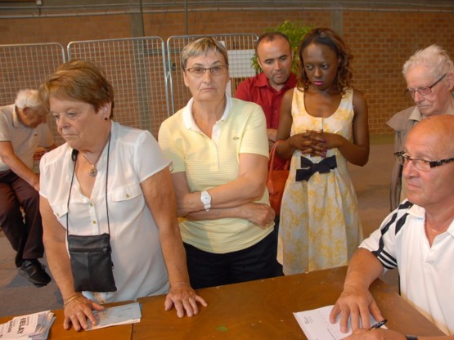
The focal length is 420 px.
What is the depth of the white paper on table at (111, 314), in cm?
140.1
